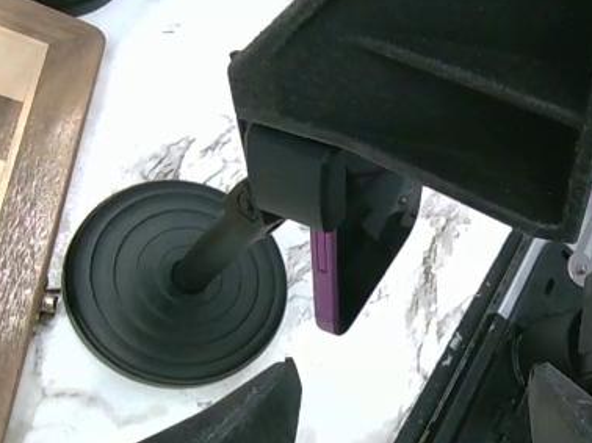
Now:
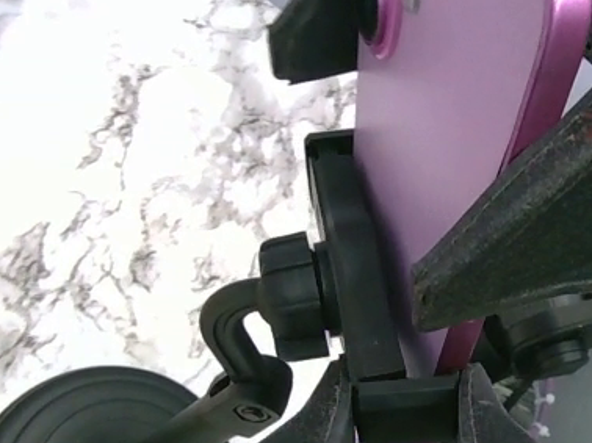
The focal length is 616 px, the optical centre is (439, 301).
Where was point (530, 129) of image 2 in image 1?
moved
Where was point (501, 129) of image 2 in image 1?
moved
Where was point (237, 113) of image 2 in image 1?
hidden
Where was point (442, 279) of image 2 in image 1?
moved
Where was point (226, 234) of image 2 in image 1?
hidden
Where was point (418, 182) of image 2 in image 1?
moved
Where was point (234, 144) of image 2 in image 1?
hidden
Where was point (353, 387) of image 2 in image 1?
moved
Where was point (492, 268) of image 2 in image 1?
moved
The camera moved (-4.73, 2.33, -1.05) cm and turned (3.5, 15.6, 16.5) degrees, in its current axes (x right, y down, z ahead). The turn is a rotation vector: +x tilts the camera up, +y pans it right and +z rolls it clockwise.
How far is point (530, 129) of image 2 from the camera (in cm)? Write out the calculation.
In image 1: it moved, so can't triangulate
Estimated depth ≈ 9.1 cm
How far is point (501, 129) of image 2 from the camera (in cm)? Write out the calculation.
In image 1: it moved, so can't triangulate
Estimated depth ≈ 9.3 cm
